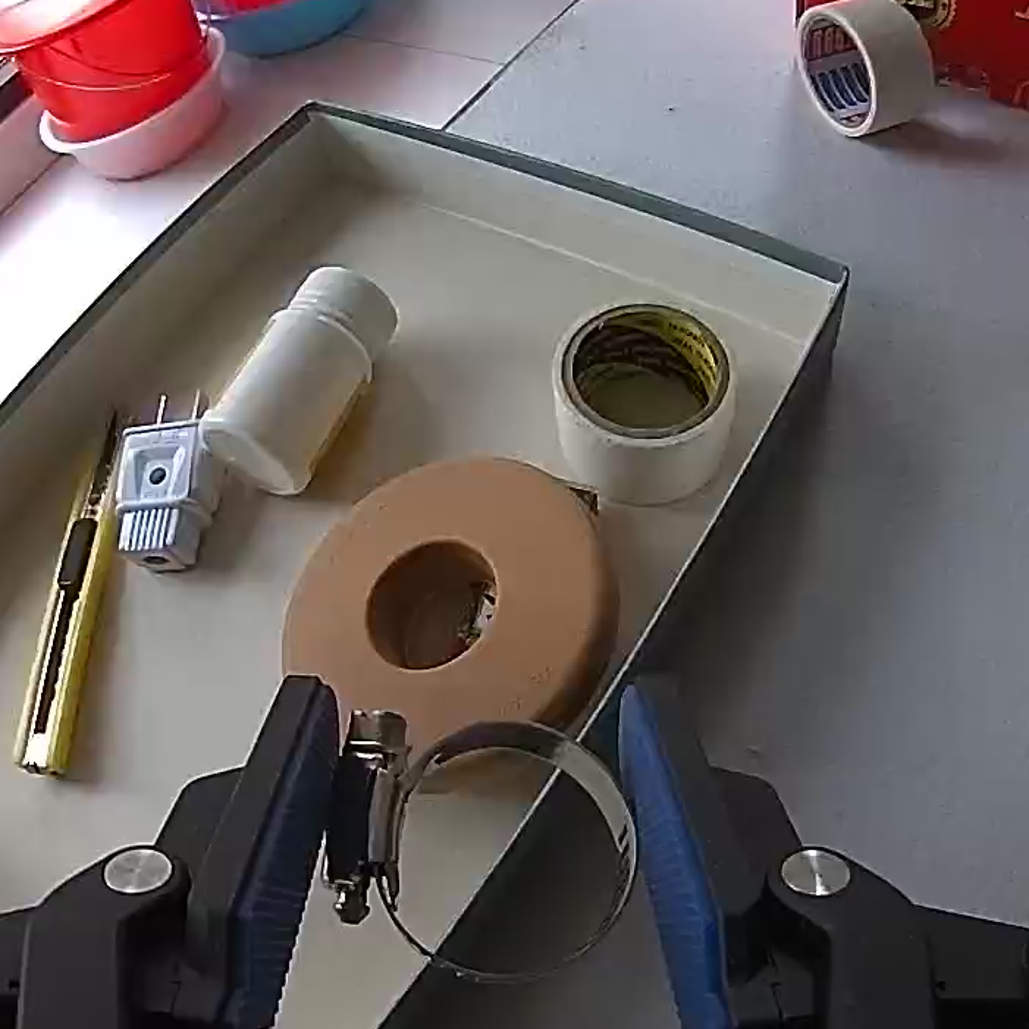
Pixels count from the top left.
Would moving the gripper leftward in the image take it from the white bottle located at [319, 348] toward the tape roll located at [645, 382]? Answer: no
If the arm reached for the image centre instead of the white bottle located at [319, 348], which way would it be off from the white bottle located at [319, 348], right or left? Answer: right
